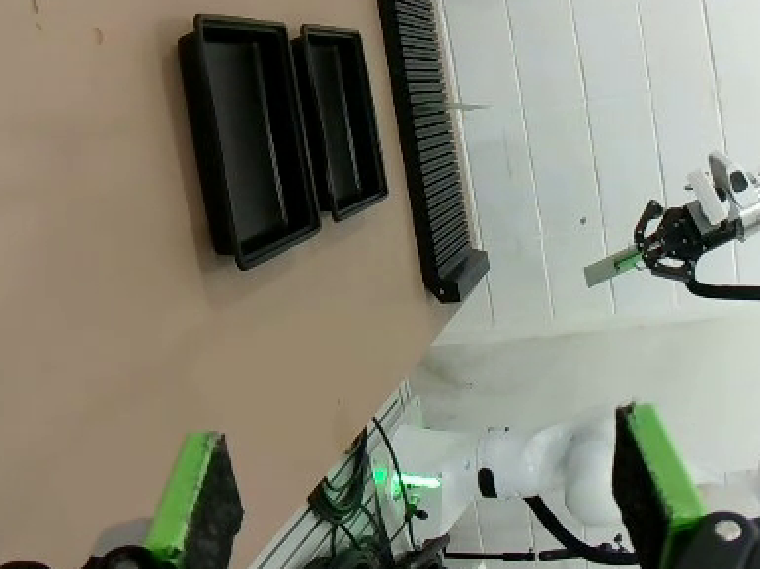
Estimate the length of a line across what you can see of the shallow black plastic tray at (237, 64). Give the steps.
Actual size ≈ 19.1 cm
Edges: (228, 19), (269, 258)
Size in the image = √((269 − 228)² + (258 − 19)²) = 242 px
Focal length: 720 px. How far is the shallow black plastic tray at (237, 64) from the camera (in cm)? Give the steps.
Depth = focal length × actual size ÷ size in the image = 720 × 19.1 ÷ 242 = 56.8 cm
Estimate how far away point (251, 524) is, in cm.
51.3
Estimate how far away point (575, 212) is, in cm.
211.4
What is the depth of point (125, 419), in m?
0.405
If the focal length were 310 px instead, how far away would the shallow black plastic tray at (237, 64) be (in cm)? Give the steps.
Depth = focal length × actual size ÷ size in the image = 310 × 19.1 ÷ 242 = 24.5 cm
